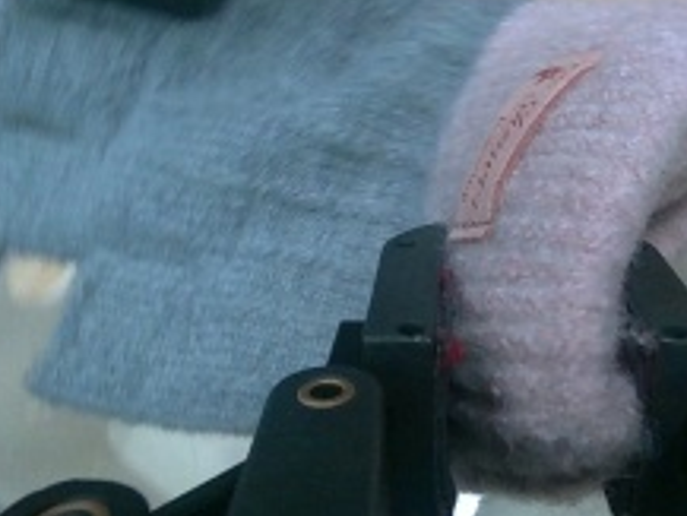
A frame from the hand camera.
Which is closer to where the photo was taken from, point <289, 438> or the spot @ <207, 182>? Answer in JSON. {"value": "point <289, 438>"}
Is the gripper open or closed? The gripper is partly open, with its jaws closed around a fuzzy pink knit item.
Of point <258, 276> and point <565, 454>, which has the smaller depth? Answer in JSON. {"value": "point <565, 454>"}
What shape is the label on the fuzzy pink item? A long, narrow strip
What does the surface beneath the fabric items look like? A pale, smooth surface
